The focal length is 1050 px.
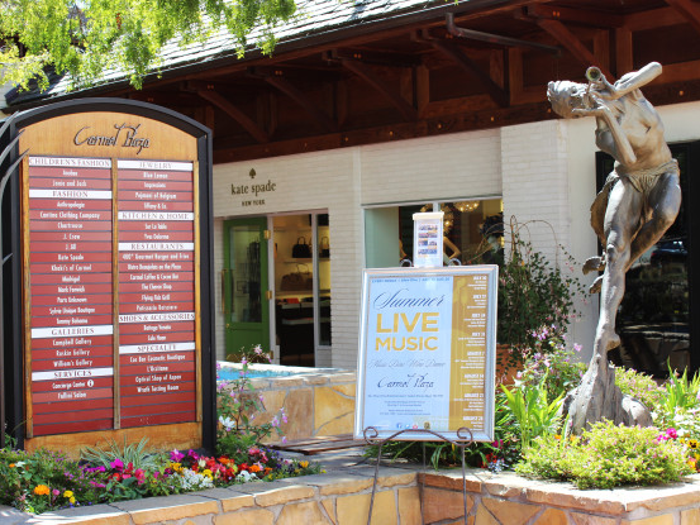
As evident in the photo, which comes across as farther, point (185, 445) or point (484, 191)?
point (484, 191)

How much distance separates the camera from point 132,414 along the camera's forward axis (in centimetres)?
636

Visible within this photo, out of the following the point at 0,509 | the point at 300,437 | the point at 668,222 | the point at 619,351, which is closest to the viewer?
the point at 0,509

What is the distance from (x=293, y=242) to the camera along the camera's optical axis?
48.2 ft

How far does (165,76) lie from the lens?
534 inches

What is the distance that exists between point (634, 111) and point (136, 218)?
309 centimetres

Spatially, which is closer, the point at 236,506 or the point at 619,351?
the point at 236,506

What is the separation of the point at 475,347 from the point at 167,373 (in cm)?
191

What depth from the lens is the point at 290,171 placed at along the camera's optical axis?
14.2 meters

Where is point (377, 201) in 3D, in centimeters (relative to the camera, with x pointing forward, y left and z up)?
(1320, -35, 76)

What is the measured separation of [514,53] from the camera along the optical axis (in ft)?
38.5

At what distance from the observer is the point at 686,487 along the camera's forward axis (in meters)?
5.54

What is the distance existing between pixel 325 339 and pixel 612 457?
8918 millimetres

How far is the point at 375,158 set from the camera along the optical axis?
13213 mm

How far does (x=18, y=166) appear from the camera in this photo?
6091 mm

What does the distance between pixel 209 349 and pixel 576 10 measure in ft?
19.1

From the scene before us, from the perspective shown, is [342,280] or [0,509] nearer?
[0,509]

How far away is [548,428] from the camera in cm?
636

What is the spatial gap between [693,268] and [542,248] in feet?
5.63

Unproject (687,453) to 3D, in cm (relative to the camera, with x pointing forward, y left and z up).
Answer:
(607, -194, -110)

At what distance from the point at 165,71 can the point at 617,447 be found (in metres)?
9.36

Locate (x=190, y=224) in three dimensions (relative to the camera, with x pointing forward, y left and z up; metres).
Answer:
(6.65, 1.01, 0.24)

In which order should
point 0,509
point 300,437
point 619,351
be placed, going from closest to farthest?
point 0,509, point 300,437, point 619,351
